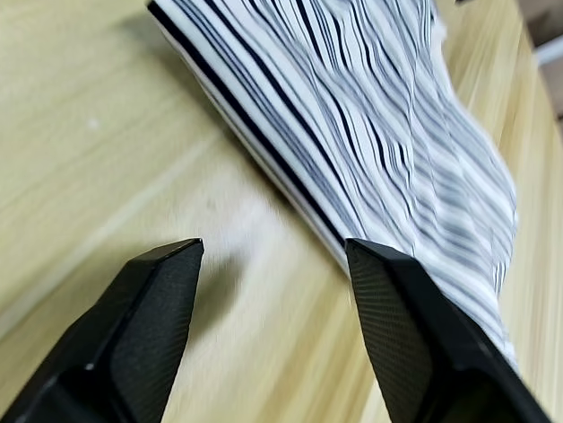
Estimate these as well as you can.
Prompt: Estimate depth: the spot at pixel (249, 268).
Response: I'd estimate 4.6in.

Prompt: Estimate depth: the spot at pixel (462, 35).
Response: I'd estimate 12.7in.

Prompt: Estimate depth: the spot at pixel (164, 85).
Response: I'd estimate 4.4in.

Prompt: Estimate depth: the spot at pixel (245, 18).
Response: I'd estimate 4.8in.

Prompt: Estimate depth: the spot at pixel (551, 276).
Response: I'd estimate 13.9in.

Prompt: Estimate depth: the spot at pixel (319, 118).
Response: I'd estimate 5.6in.

